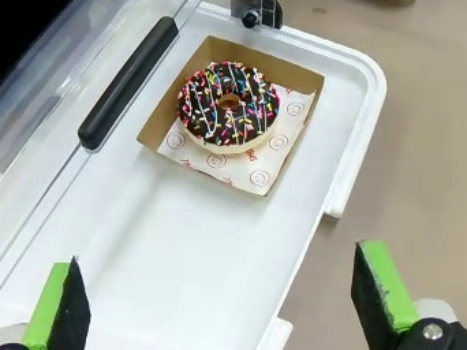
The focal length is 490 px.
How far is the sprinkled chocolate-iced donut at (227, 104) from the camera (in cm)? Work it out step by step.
Physical span ≈ 8.6 cm
Opposite edges: (195, 74), (259, 137)
Apparent span = sqrt((259 - 195)^2 + (137 - 74)^2) = 90 px
Distance = focal length * physical span / apparent span = 490 * 8.6 / 90 = 46.8 cm
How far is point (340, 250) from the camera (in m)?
0.41
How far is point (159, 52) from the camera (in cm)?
28.6
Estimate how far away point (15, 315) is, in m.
0.38
